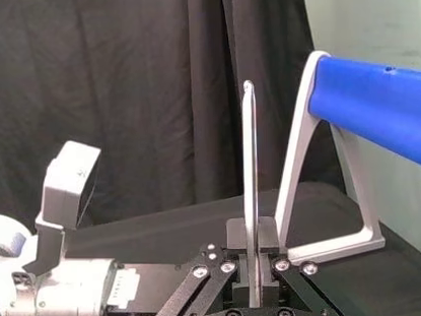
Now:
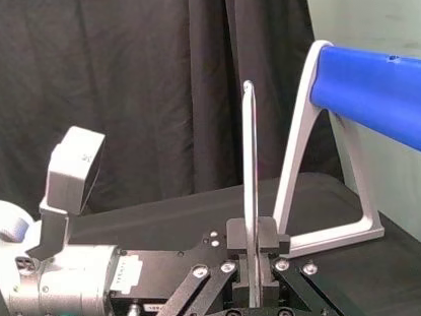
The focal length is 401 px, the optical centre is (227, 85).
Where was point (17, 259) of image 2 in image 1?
[14, 274]
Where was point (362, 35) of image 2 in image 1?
[361, 43]
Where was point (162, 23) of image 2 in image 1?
[162, 34]
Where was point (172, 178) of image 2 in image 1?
[173, 188]
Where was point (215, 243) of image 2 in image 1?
[212, 256]
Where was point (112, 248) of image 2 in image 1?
[109, 262]
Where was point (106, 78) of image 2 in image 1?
[106, 89]
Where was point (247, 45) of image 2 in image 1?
[246, 55]
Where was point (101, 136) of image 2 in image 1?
[97, 151]
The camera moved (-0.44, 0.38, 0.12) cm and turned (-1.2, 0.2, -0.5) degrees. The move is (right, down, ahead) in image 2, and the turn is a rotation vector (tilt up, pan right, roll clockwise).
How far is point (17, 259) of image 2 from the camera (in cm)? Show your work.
Match in image 1: (14, 274)
Lens distortion: small
With the camera's turn undone = (14, 274) rotated by (1.2, -0.2, 0.5) degrees = (13, 262)
Shift in x = 13 - 17 = -4 px, too small to triangulate
Depth ≈ 30.0 cm
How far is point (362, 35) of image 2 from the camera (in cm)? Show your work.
Match in image 1: (361, 43)
Lens distortion: small
With the camera's turn undone = (361, 43) rotated by (1.2, -0.2, 0.5) degrees = (360, 36)
Shift in x = 360 - 362 = -2 px, too small to triangulate
Depth ≈ 107.6 cm
